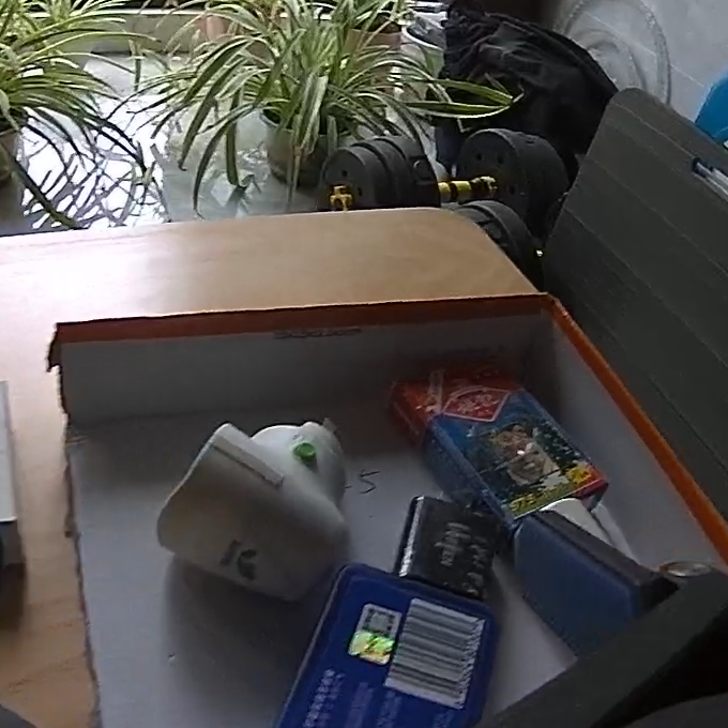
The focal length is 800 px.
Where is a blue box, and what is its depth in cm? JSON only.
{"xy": [384, 662], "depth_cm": 20.8}
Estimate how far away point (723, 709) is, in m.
0.064
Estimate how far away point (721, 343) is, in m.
0.692
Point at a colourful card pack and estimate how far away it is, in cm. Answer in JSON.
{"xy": [502, 453], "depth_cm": 29.1}
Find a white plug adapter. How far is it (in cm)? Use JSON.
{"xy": [245, 517], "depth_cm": 23.0}
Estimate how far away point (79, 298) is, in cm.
37.1
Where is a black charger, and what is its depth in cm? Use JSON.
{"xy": [454, 549], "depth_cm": 25.0}
